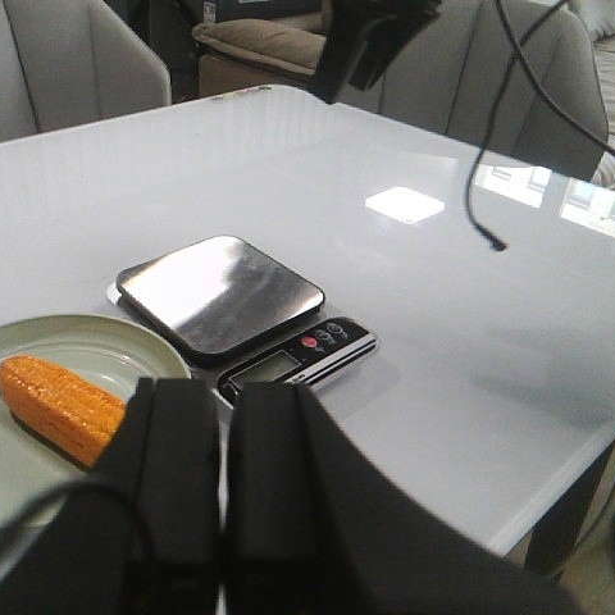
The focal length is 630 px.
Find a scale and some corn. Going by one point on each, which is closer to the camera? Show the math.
Scale: pixel (241, 317), depth ≈ 49.2 cm
Corn: pixel (62, 406), depth ≈ 39.6 cm
Compare the depths: 39.6 < 49.2
Answer: corn
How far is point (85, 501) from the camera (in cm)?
7.7
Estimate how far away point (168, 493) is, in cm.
8.2
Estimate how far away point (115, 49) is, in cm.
117.7
